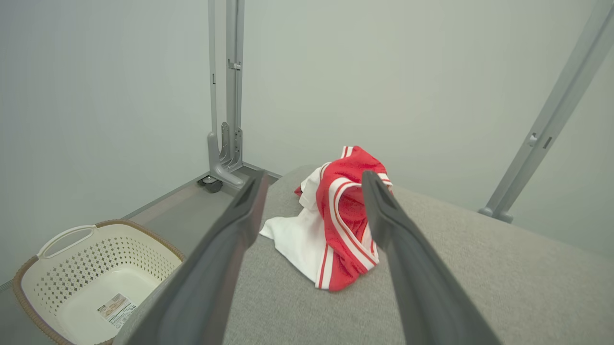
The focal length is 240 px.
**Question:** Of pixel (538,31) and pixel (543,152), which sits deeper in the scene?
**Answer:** I think pixel (543,152).

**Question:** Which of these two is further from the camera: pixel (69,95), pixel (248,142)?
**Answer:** Pixel (248,142), by depth.

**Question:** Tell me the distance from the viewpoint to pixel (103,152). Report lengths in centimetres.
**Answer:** It's roughly 56.2 cm from the lens.

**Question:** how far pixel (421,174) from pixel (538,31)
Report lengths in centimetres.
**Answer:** Around 47.6 cm.

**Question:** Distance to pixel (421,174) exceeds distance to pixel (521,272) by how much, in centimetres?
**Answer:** Pixel (421,174) is 46.2 cm farther back.

